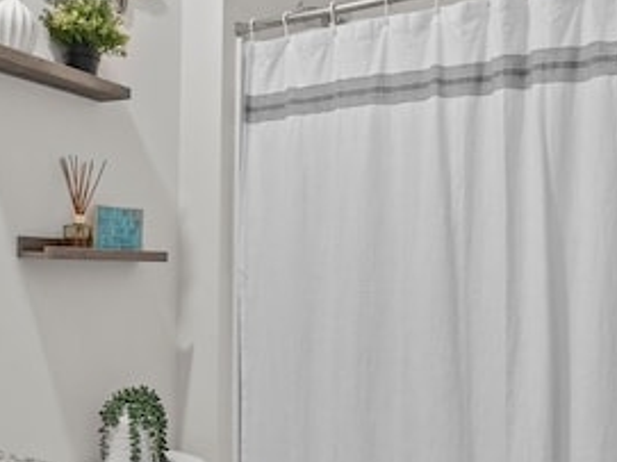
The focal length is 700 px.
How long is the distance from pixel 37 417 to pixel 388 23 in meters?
1.27

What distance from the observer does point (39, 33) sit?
5.39 ft

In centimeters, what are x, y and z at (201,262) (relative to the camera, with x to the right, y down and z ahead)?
(-31, 9, 200)

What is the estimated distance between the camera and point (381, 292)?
69.5 inches

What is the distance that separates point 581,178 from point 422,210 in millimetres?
365

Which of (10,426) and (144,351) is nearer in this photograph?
(10,426)

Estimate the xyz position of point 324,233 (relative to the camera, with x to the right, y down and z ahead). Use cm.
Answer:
(4, 1, 184)

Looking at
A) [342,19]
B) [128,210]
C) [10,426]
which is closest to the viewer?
[10,426]

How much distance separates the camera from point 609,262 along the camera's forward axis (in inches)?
58.1

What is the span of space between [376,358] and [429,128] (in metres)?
0.58

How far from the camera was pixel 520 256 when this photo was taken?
1.59 m

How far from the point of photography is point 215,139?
1.99 meters

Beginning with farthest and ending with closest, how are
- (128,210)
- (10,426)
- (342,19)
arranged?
(342,19) → (128,210) → (10,426)

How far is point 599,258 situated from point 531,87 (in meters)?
0.41

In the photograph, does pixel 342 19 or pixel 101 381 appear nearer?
pixel 101 381

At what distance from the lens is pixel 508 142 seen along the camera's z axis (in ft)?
5.30

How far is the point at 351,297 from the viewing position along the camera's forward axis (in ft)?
5.87

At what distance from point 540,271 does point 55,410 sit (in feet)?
3.82

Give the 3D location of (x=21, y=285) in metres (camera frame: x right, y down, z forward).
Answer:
(-0.65, 0.13, 1.58)

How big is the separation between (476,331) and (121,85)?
1072mm

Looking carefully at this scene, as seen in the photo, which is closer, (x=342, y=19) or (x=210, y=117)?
(x=210, y=117)

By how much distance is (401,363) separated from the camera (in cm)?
172

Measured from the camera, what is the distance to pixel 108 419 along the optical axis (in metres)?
1.67
